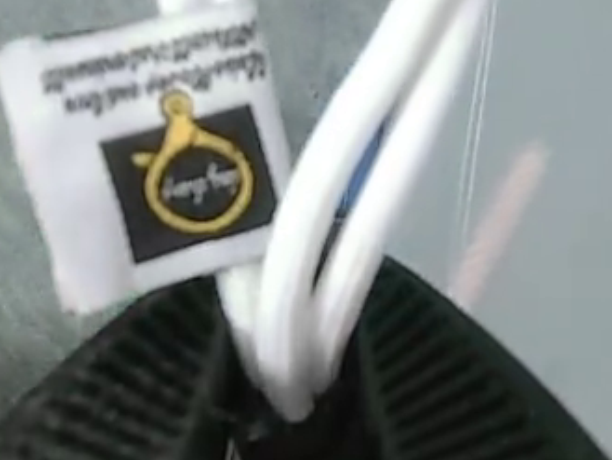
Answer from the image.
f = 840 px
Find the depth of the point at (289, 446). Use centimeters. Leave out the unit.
11
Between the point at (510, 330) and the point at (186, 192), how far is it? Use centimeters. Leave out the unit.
22
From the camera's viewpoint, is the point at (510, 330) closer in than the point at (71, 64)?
nope
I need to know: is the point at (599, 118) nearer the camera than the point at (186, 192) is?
nope
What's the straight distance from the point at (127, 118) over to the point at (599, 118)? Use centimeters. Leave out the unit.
25
